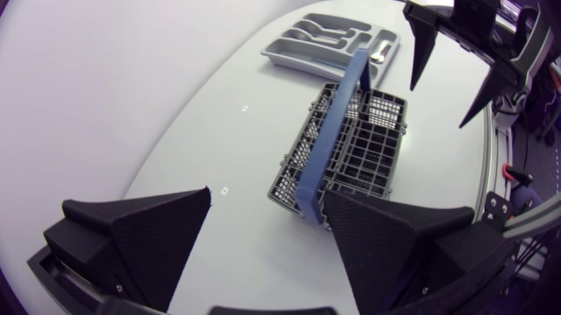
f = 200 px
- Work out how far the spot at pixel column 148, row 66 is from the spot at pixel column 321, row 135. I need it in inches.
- 23.8 inches
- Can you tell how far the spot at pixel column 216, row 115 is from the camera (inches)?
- 22.7 inches
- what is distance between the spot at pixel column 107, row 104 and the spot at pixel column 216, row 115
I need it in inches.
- 14.2 inches
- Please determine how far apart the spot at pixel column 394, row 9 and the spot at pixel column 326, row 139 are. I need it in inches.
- 33.1 inches
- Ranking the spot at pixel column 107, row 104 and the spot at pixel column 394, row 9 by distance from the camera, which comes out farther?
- the spot at pixel column 394, row 9
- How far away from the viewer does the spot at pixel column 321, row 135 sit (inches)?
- 6.6 inches
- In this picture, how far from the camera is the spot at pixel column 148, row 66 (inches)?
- 20.2 inches
